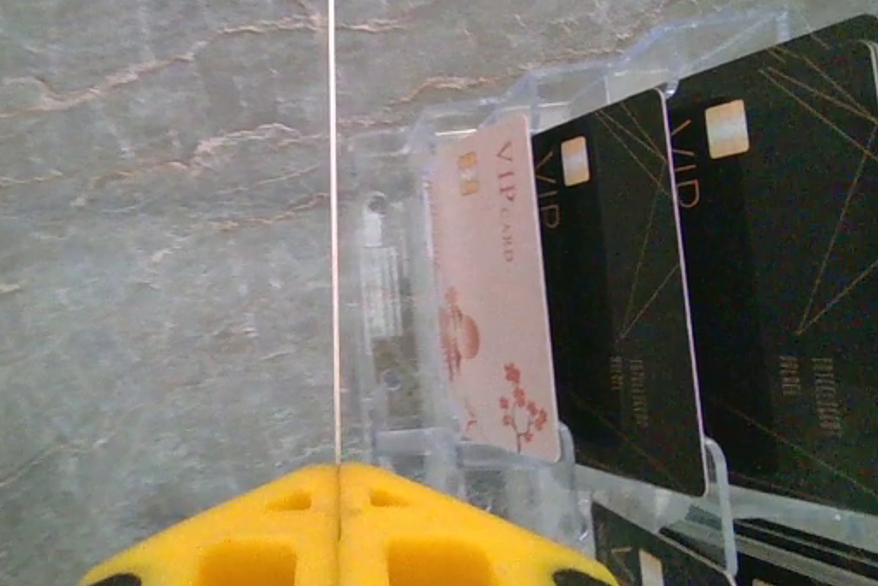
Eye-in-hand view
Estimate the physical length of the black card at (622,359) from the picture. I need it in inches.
Around 3.2 inches
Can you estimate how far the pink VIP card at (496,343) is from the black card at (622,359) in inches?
Around 1.5 inches
